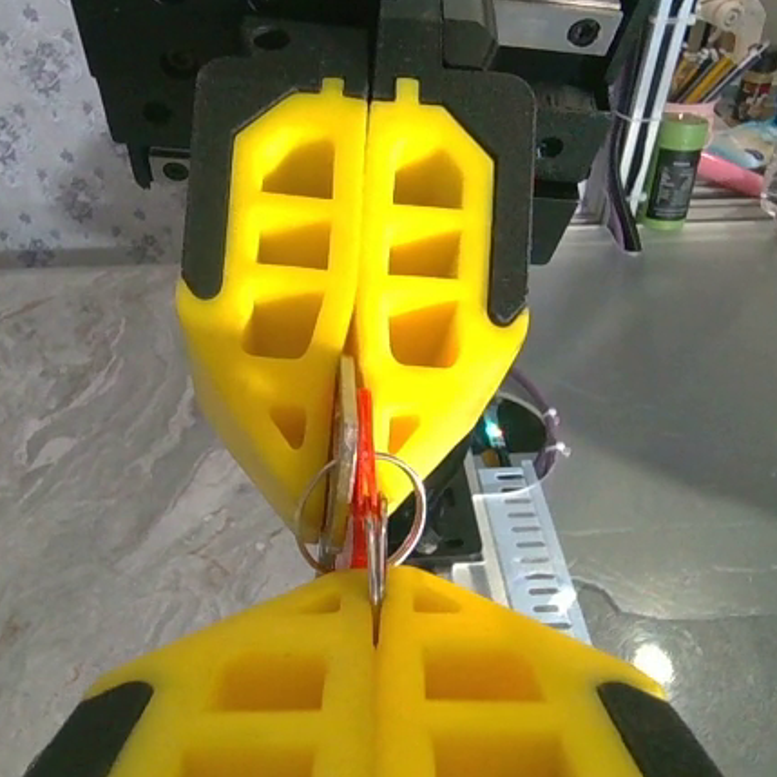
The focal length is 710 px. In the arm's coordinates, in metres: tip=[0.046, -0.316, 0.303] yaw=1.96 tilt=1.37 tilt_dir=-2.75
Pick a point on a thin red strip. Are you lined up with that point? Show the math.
Thin red strip: at (361, 517)
Spot straight below the gripper: below the picture
Gap right in the picture: about -0.002 m
Gap up in the picture: about 0.008 m
Picture right, in the arm's axes = (cos(yaw), sin(yaw)) = (cos(1.96), sin(1.96)) = (-0.379, 0.925)
Picture up, in the arm's axes = (-sin(yaw), cos(yaw)) = (-0.925, -0.379)
Move = gap right * picture right + gap up * picture up = -0.002 * (-0.379, 0.925) + 0.008 * (-0.925, -0.379) = (-0.007, -0.005) m
Goal = tip + move = (0.046, -0.316) + (-0.007, -0.005) = (0.039, -0.321) m
Length of the move = sqrt((-0.007)^2 + (-0.005)^2) = 0.009 m
Lined up (within 0.02 m)? 0.009 < 0.02, so yes
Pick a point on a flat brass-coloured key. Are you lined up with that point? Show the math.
Flat brass-coloured key: at (346, 435)
Spot straight below the gripper: below the picture
Gap right in the picture: about -0.003 m
Gap up in the picture: about 0.015 m
Picture right, in the arm's axes = (cos(yaw), sin(yaw)) = (cos(1.96), sin(1.96)) = (-0.379, 0.925)
Picture up, in the arm's axes = (-sin(yaw), cos(yaw)) = (-0.925, -0.379)
Move = gap right * picture right + gap up * picture up = -0.003 * (-0.379, 0.925) + 0.015 * (-0.925, -0.379) = (-0.013, -0.008) m
Goal = tip + move = (0.046, -0.316) + (-0.013, -0.008) = (0.033, -0.324) m
Length of the move = sqrt((-0.013)^2 + (-0.008)^2) = 0.015 m
Lined up (within 0.02 m)? 0.015 < 0.02, so yes
